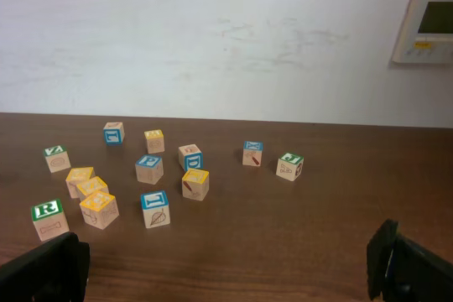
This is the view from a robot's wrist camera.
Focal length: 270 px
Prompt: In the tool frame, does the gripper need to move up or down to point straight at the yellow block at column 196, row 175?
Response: down

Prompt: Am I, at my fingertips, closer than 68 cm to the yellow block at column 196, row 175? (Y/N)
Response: Y

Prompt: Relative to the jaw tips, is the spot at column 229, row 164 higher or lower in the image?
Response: higher

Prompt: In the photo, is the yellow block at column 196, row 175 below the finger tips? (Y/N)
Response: N

